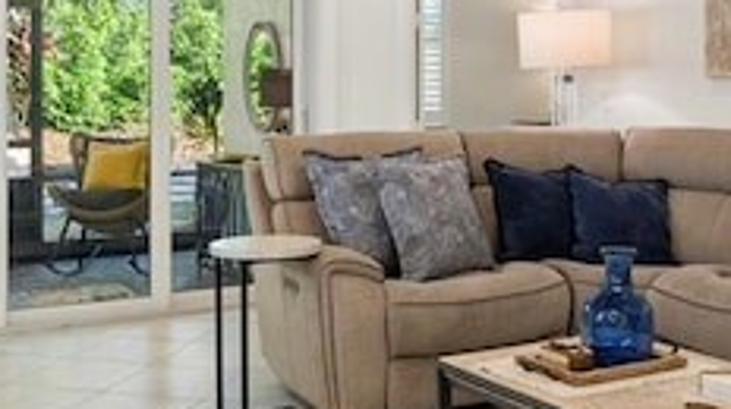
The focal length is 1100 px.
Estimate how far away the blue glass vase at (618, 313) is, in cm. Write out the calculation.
Edges: (605, 246), (622, 364)
Real size ≈ 29.3 cm
Size in pixels = √((622 − 605)² + (364 − 246)²) = 119 px
Depth = focal length × real size ÷ size in pixels = 1100 × 29.3 ÷ 119 = 270.8 cm
